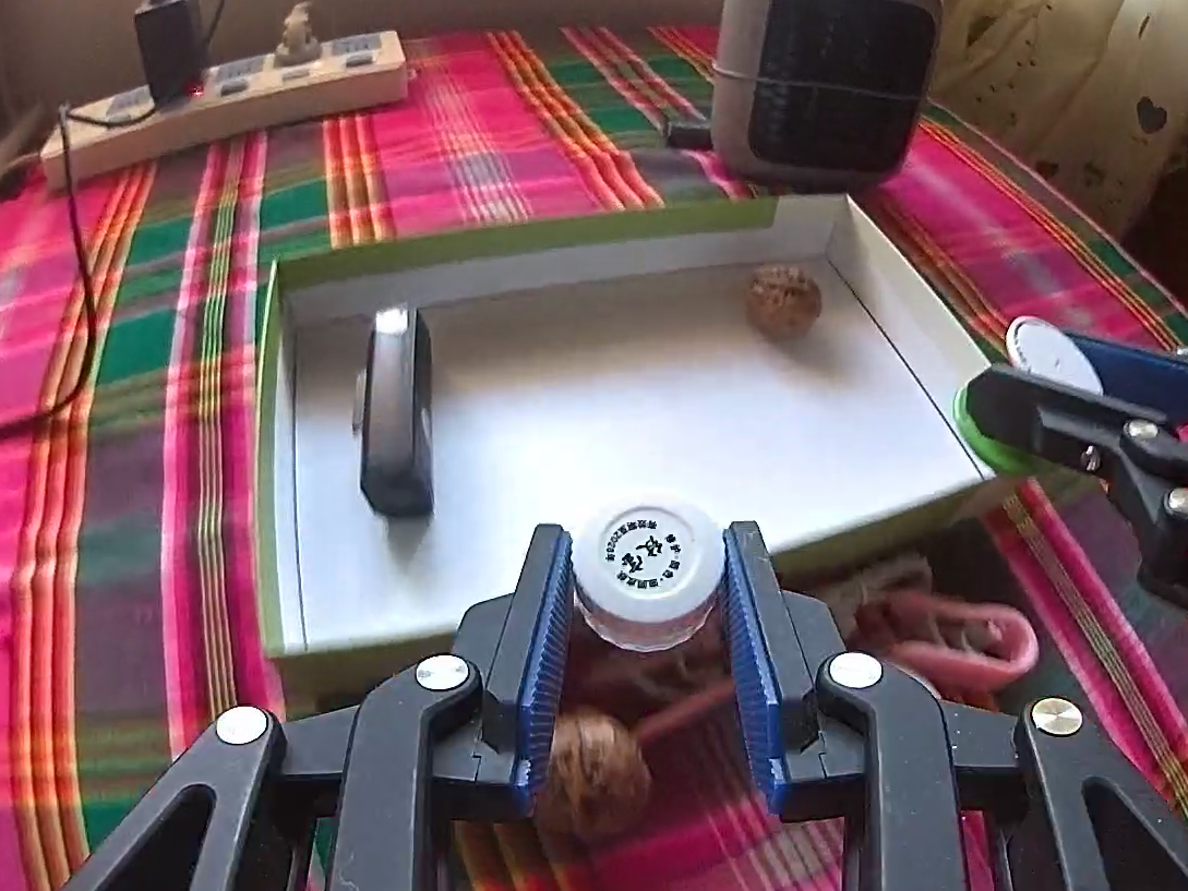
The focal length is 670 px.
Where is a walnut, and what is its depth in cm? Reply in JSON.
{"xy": [598, 774], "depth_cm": 12.6}
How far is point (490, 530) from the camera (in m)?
0.193
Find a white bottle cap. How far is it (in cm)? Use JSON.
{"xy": [646, 563], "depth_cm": 11.1}
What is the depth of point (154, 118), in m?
0.308
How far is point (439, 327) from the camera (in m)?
0.245
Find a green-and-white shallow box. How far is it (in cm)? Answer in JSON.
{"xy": [598, 356], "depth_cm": 24.6}
